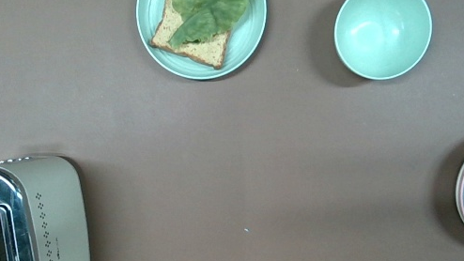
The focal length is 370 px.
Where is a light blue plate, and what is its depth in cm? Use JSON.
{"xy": [248, 31], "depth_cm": 55.8}
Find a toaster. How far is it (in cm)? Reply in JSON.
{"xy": [19, 207], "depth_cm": 44.7}
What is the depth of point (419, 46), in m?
0.52
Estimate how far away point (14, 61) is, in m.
0.60
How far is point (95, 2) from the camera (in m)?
0.58
